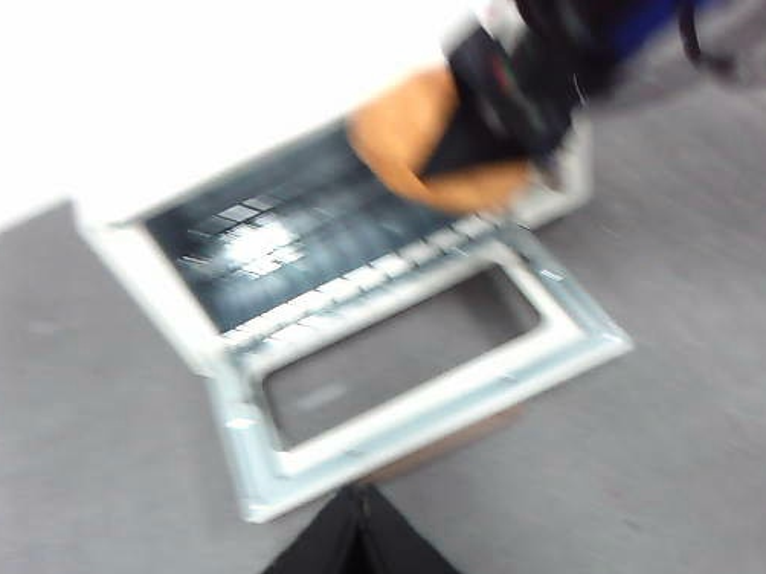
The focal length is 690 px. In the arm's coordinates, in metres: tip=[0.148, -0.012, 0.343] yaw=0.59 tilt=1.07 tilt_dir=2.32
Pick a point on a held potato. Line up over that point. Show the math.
Held potato: at (414, 128)
Going straight down, the gripper lands: below the picture
Gap right in the picture ~ -0.001 m
Gap up in the picture ~ 0.327 m
Picture right, in the arm's axes = (cos(yaw), sin(yaw)) = (cos(0.59), sin(0.59)) = (0.831, 0.556)
Picture up, in the arm's axes = (-sin(yaw), cos(yaw)) = (-0.556, 0.831)
Move = gap right * picture right + gap up * picture up = -0.001 * (0.831, 0.556) + 0.327 * (-0.556, 0.831) = (-0.183, 0.271) m
Target = tip + move = (0.148, -0.012) + (-0.183, 0.271) = (-0.035, 0.259) m
Distance to move = sqrt((-0.183)**2 + 0.271**2) = 0.327 m
Lined up already (within 0.02 m)? 0.327 >= 0.02, so no
